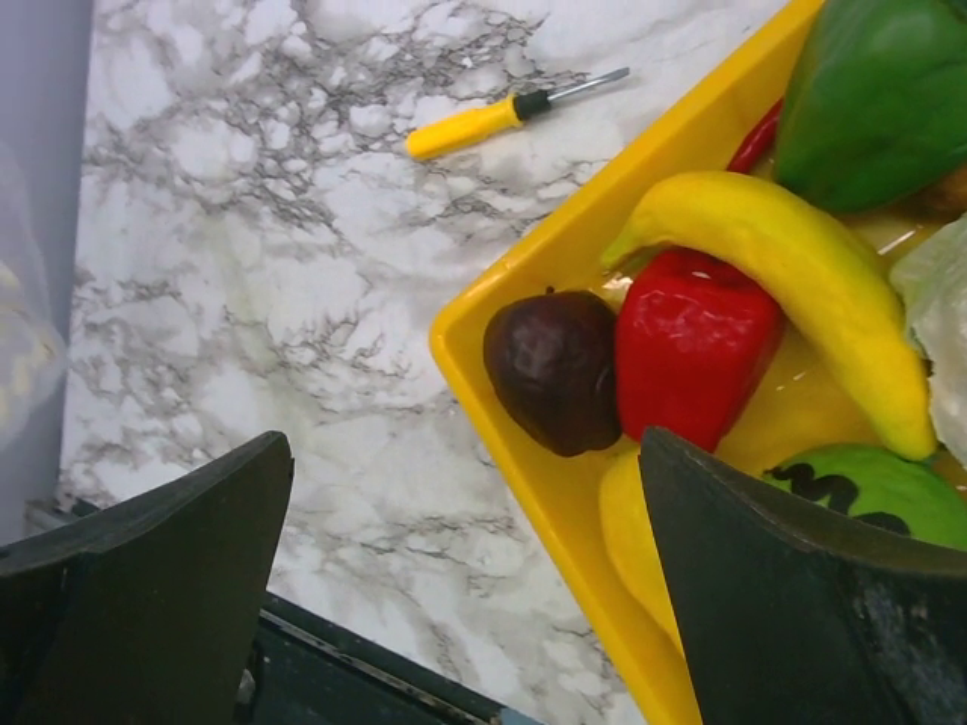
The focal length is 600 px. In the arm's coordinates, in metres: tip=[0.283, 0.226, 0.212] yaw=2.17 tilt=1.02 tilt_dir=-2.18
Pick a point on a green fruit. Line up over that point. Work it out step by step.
Green fruit: pixel (875, 491)
Where the gripper would land: (635, 420)
Gap right in the image ≈ 0.092 m
Gap up in the image ≈ -0.024 m
Image right, in the arm's axes = (cos(yaw), sin(yaw)) = (cos(2.17), sin(2.17)) = (-0.564, 0.826)
Image up, in the arm's axes = (-sin(yaw), cos(yaw)) = (-0.826, -0.564)
Move = gap right × image right + gap up × image up = 0.092 × (-0.564, 0.826) + (-0.024) × (-0.826, -0.564) = (-0.032, 0.090) m
New position = tip + move = (0.283, 0.226) + (-0.032, 0.090) = (0.251, 0.316) m
Distance to move = √((-0.032)² + 0.090²) = 0.096 m
Lined up already (within 0.02 m)? 0.096 ≥ 0.02, so no
